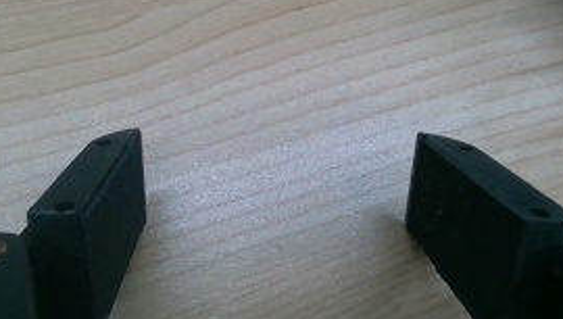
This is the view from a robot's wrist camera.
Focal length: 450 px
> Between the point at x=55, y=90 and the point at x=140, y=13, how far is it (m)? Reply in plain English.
Going straight from the point at x=140, y=13 to the point at x=55, y=90 covers 0.036 m.
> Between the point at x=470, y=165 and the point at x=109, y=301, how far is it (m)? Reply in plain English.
Going straight from the point at x=109, y=301 to the point at x=470, y=165 covers 0.064 m.
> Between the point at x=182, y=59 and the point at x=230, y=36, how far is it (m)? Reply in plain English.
Going straight from the point at x=230, y=36 to the point at x=182, y=59 covers 0.017 m.
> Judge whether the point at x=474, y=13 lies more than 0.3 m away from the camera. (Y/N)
N.
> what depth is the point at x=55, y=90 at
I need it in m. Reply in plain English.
The camera sees the point at x=55, y=90 at a depth of 0.120 m.
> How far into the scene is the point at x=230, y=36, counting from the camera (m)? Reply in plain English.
The depth of the point at x=230, y=36 is 0.135 m.
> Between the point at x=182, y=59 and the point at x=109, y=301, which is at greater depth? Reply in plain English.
Comparing the point at x=182, y=59 with the point at x=109, y=301, the object at greater depth is the point at x=182, y=59.
